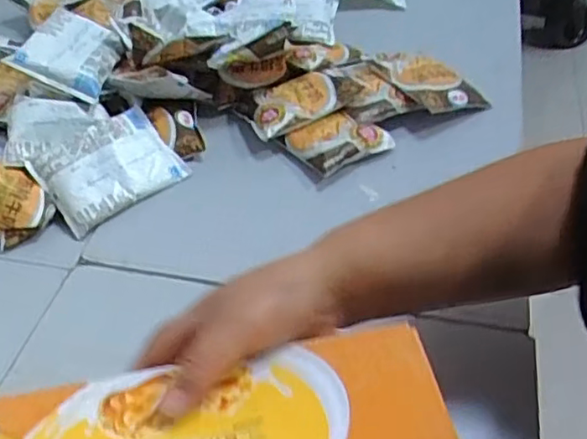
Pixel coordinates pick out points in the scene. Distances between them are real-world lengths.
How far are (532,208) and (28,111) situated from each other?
486 mm

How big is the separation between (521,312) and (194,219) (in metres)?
0.313

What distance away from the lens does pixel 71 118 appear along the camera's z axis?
25.03 inches

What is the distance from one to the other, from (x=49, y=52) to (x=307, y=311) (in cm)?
45.2

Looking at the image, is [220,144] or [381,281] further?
[220,144]

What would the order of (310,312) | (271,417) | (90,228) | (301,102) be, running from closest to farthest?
(271,417) < (310,312) < (90,228) < (301,102)

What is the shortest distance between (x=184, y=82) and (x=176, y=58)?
0.094 ft

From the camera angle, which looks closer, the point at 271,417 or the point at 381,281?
the point at 271,417

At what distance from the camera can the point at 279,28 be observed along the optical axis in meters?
0.654

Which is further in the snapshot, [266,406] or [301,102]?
[301,102]

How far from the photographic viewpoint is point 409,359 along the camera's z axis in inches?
13.73

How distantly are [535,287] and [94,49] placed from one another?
1.658 feet

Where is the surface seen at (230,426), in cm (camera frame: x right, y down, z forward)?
(-3.4, 11.1, 33.0)

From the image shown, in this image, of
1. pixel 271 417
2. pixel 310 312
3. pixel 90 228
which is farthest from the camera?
pixel 90 228

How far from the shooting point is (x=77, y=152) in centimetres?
61.5

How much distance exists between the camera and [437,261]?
1.288 feet

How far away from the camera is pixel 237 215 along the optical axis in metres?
0.619

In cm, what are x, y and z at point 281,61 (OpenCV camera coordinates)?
(-1.3, -17.4, 67.9)

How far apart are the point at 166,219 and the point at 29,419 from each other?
0.939 feet

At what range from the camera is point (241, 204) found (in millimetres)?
622

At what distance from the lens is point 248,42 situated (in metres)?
0.651

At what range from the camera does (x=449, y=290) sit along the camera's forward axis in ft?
1.324

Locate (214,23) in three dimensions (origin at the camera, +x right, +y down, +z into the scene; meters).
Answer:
(-0.084, -0.208, 0.658)
